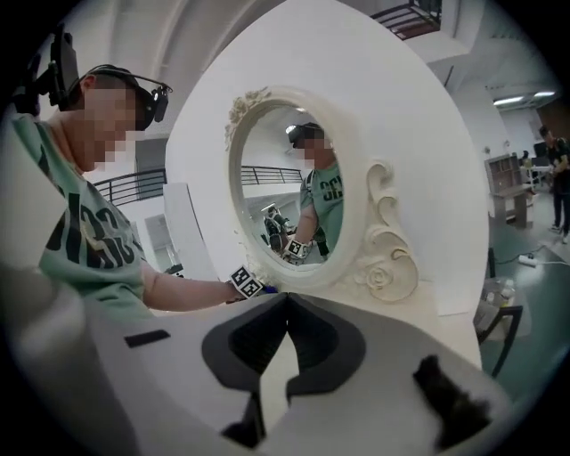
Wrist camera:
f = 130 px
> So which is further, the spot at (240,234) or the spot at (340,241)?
The spot at (240,234).
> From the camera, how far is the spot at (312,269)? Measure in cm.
Roughly 41 cm.
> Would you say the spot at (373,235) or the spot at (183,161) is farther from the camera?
The spot at (183,161).
